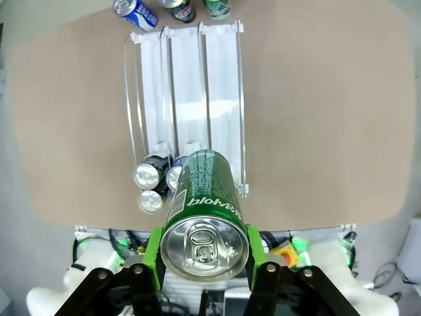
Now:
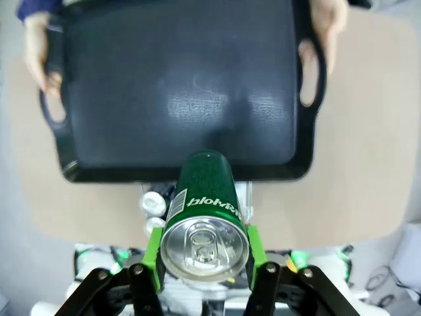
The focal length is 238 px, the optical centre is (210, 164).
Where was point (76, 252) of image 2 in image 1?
[76, 241]
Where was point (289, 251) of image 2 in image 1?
[290, 237]
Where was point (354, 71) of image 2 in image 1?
[345, 48]
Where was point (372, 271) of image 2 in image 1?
[378, 268]
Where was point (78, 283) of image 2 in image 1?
[76, 271]
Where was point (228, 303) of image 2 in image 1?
[228, 292]
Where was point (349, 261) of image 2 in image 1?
[352, 247]
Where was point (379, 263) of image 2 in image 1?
[385, 259]
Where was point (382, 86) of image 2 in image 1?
[374, 63]
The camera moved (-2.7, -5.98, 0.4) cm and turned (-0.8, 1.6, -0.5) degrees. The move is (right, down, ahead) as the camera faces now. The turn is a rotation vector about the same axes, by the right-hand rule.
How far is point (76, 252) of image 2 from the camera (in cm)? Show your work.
Match in image 1: (76, 241)
Lens distortion: too large to triangulate
Depth by eye ≈ 83.0 cm
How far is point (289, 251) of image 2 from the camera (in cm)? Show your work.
Match in image 1: (290, 237)
Lens distortion: too large to triangulate
Depth by eye ≈ 74.4 cm
